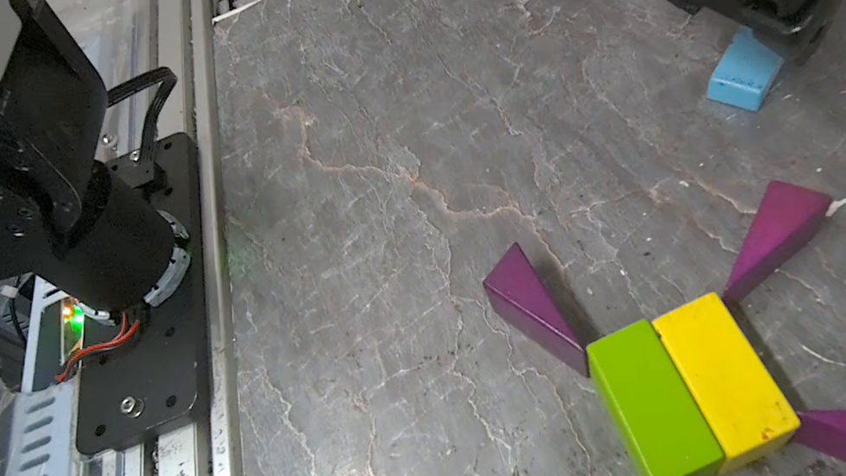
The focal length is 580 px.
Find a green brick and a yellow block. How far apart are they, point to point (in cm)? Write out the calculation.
Green brick: pixel (676, 454), depth ~ 21.9 cm
Yellow block: pixel (751, 417), depth ~ 22.0 cm
Difference across the image ~ 3.1 cm
Depth difference = 22.0 - 21.9 = 0.1 cm
Distance = sqrt(difference across the image**2 + depth difference**2) = sqrt(3.1**2 + 0.1**2) = 3.1 cm
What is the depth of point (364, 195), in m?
0.348
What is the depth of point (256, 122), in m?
0.399
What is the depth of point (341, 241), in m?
0.336
